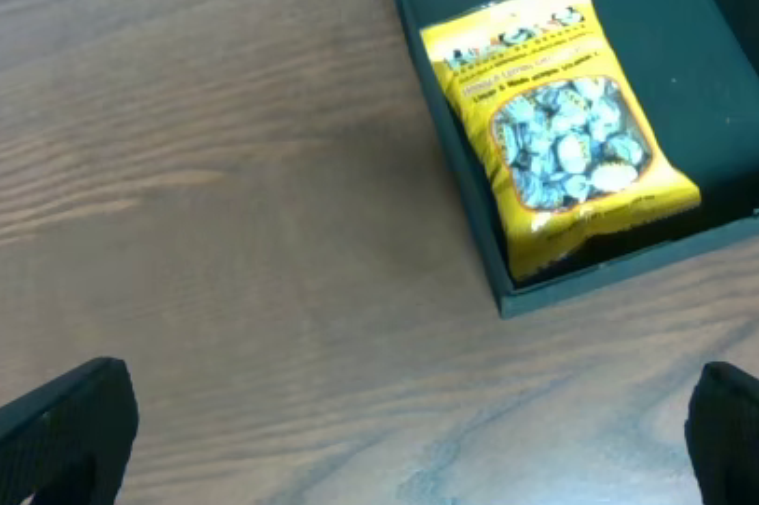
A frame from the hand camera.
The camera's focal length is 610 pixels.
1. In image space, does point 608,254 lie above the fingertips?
Yes
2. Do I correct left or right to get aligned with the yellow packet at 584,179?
Right
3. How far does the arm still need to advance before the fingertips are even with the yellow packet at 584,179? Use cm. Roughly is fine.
23cm
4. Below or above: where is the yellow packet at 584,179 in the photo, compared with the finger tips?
Above
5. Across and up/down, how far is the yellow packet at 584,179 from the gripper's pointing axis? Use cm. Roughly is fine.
Right: 10cm, down: 8cm
